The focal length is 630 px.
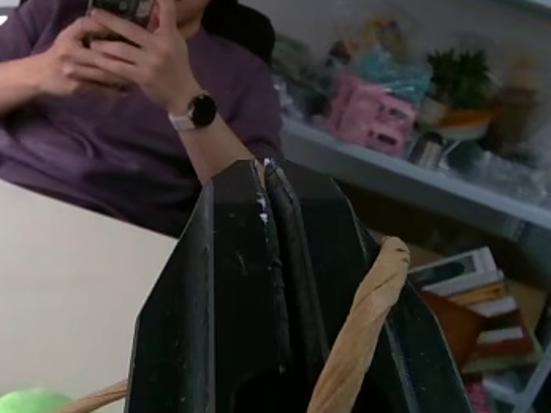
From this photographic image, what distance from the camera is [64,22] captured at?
98.3 cm

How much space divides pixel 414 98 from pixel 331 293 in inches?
62.61

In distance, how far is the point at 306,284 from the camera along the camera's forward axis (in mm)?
67

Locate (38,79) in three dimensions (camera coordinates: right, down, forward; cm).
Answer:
(-31.9, -17.0, 79.8)

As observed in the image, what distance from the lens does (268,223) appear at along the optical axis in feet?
0.251

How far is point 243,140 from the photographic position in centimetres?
97.6

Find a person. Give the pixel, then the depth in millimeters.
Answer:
[119, 79], 757 millimeters

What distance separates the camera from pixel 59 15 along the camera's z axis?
98.6 cm

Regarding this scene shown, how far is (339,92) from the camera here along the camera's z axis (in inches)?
63.64

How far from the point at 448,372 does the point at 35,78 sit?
841 millimetres

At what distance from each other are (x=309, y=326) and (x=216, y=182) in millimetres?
28

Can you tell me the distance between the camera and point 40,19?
38.66 inches

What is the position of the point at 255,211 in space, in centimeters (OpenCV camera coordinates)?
(-0.3, 0.0, 7.8)

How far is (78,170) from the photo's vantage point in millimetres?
878
